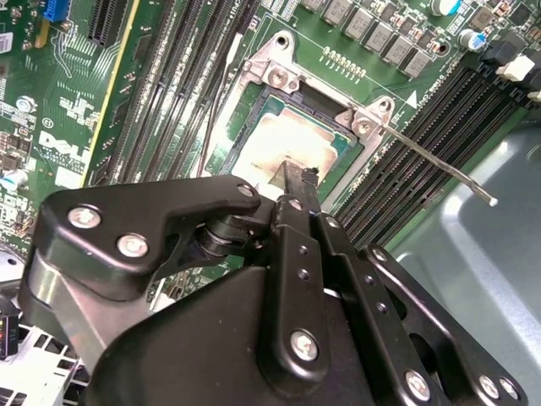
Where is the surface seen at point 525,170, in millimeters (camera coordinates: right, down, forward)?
(120, -14, 155)

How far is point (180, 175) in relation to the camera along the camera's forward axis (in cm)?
17.6

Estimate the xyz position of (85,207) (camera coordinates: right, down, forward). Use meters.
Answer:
(-0.040, 0.001, 0.072)

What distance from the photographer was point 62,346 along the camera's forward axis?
244 mm

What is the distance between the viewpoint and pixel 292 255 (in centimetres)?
8.8

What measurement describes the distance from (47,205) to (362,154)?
14.0 cm

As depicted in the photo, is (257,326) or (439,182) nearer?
(257,326)

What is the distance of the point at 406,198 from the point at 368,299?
110mm

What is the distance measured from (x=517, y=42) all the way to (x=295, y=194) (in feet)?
0.364

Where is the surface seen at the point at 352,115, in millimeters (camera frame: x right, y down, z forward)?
(39, -41, 158)

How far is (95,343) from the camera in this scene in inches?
2.34

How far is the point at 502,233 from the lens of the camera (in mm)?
151

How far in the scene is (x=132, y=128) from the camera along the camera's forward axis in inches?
6.34

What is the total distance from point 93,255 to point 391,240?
17.3 centimetres

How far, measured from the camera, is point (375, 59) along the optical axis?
0.479 feet

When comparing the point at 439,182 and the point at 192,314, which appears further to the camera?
the point at 439,182

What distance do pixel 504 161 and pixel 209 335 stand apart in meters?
0.172

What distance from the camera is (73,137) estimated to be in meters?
0.167

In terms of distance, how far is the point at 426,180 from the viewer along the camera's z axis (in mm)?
177

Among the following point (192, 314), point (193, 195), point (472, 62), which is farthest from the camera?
point (472, 62)

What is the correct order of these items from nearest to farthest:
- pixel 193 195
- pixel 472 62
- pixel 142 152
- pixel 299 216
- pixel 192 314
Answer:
pixel 192 314, pixel 193 195, pixel 299 216, pixel 472 62, pixel 142 152

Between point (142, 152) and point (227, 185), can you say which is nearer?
point (227, 185)

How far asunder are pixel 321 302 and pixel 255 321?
16 mm
